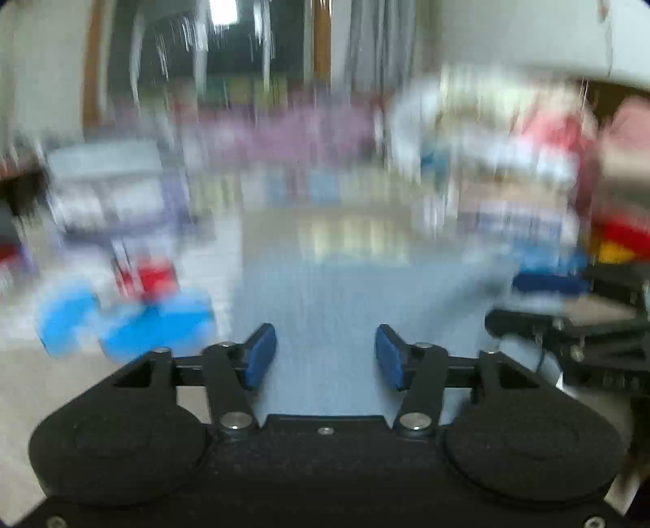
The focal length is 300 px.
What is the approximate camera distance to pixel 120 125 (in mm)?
1291

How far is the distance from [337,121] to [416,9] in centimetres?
111.1

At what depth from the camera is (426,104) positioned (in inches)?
34.78

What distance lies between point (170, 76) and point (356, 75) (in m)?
1.103

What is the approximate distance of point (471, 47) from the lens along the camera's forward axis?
1.266m

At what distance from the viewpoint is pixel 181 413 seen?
5.7cm

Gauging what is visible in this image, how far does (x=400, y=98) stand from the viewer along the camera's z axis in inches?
50.74

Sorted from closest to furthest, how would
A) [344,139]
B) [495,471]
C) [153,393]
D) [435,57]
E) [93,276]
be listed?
[495,471] → [153,393] → [93,276] → [344,139] → [435,57]

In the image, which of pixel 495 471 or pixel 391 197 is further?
pixel 391 197

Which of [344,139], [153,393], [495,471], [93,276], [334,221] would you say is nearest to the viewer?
[495,471]

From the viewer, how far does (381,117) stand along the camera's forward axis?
1.449 m

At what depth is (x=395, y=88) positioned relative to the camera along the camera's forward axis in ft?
5.396

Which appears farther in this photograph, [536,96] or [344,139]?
[344,139]

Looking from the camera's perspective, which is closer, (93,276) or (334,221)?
(93,276)

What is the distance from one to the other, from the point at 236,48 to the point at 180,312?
171.3 centimetres

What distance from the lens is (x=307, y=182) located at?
2.737 feet

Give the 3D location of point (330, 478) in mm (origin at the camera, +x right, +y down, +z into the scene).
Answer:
(1, 39, 44)

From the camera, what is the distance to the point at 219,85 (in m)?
1.418

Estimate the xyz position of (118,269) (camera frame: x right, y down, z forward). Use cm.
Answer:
(-27.1, 1.1, 32.6)

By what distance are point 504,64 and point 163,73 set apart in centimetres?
184.4

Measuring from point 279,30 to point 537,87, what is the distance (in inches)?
58.41

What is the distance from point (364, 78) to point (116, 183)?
167.0cm

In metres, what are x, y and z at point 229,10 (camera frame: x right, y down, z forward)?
(-0.560, -1.456, 1.230)
